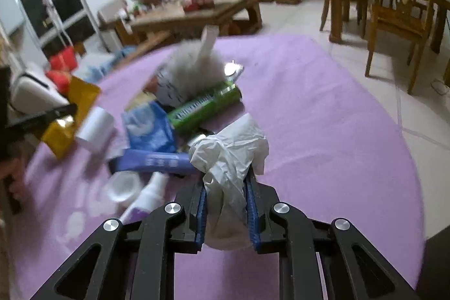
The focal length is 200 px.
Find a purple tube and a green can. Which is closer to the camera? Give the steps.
Purple tube: pixel (154, 161), depth ≈ 15.8 cm
Green can: pixel (206, 105), depth ≈ 19.9 cm
Comparison: 15.8 < 19.9
Closer to the camera: purple tube
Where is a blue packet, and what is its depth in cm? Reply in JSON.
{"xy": [148, 129], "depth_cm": 19.0}
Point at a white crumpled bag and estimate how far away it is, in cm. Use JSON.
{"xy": [230, 159], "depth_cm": 10.6}
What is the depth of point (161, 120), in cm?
19.5
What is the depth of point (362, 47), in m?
1.489
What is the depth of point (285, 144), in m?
0.169
